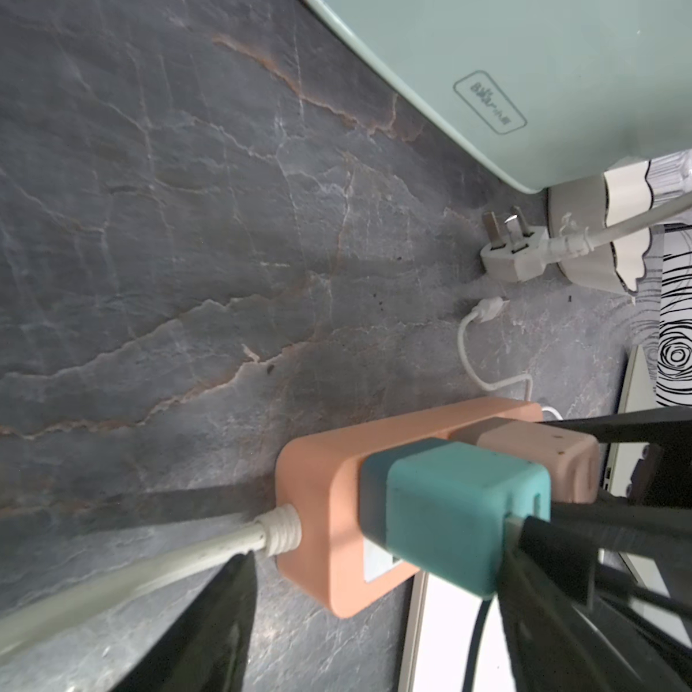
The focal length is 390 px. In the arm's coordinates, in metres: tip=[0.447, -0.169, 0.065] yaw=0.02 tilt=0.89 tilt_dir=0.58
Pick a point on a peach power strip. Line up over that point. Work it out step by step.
Peach power strip: at (316, 521)
Where the gripper would land: (289, 521)
Offset right in the picture ≈ 0.005 m
Offset up in the picture ≈ 0.001 m
Picture right, in the arm's axes = (cos(yaw), sin(yaw)) = (cos(0.02), sin(0.02)) = (1.000, 0.020)
Picture up, in the arm's axes = (-sin(yaw), cos(yaw)) = (-0.020, 1.000)
Move = offset right × picture right + offset up × picture up = 0.005 × (1.000, 0.020) + 0.001 × (-0.020, 1.000) = (0.005, 0.001) m
New position = tip + move = (0.447, -0.169) + (0.005, 0.001) = (0.452, -0.168) m
Distance to move = √(0.005² + 0.001²) = 0.005 m
Lined up before the move (within 0.02 m)? 0.005 < 0.02, so yes
